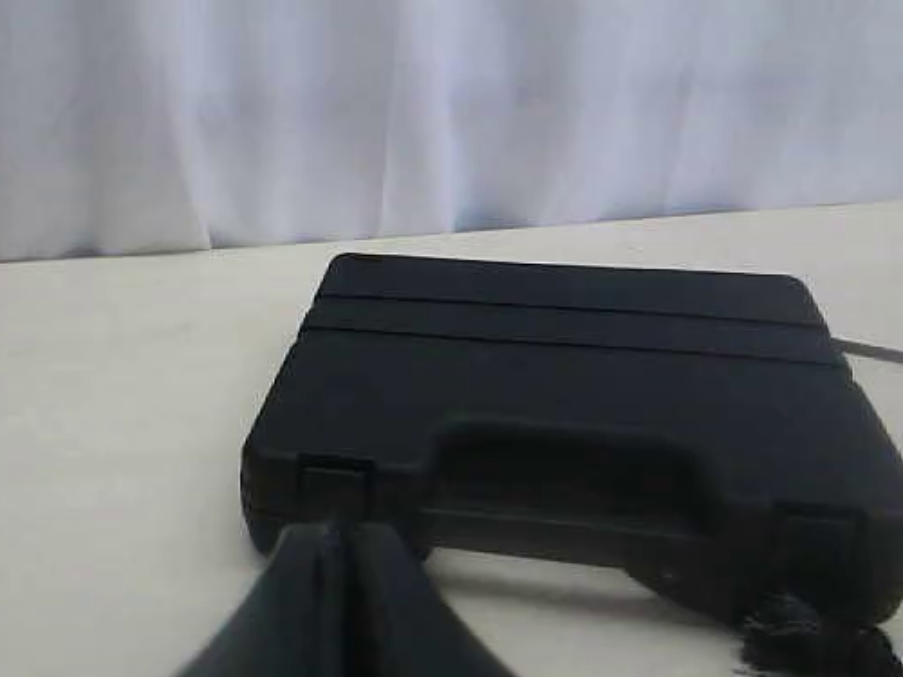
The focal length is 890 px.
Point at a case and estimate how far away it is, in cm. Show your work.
Pixel: (669, 425)
Edges: (255, 423), (899, 455)
Size in pixels = sqrt((899 - 255)^2 + (455 - 423)^2) = 645 px
True size: about 25.9 cm
Depth = focal length * true size / size in pixels = 890 * 25.9 / 645 = 35.7 cm
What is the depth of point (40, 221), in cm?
63.6
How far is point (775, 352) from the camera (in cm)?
41.6
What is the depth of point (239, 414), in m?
0.501
